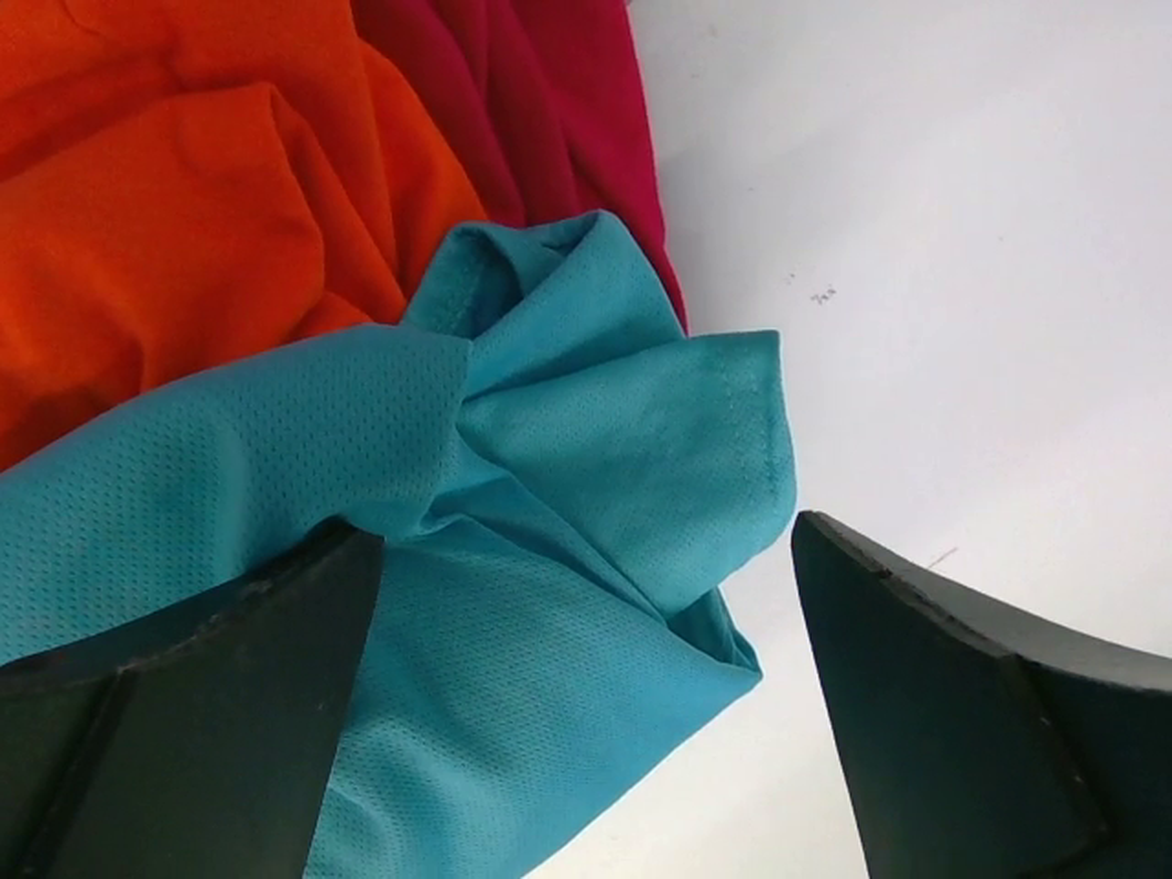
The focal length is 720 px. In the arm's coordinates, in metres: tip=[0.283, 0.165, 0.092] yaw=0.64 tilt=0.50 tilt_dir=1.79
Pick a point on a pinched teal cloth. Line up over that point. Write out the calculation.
Pinched teal cloth: pixel (568, 466)
Spot straight below the gripper: (571, 501)
Error right in the image ≈ 0.000 m
Error up in the image ≈ 0.009 m
Image right, in the arm's axes = (cos(yaw), sin(yaw)) = (cos(0.64), sin(0.64)) = (0.802, 0.597)
Image up, in the arm's axes = (-sin(yaw), cos(yaw)) = (-0.597, 0.802)
Move = error right × image right + error up × image up = 0.000 × (0.802, 0.597) + 0.009 × (-0.597, 0.802) = (-0.005, 0.007) m
Goal = tip + move = (0.283, 0.165) + (-0.005, 0.007) = (0.278, 0.172) m
Distance to move = √((-0.005)² + 0.007²) = 0.009 m
Already lined up (within 0.02 m)? 0.009 < 0.02, so yes
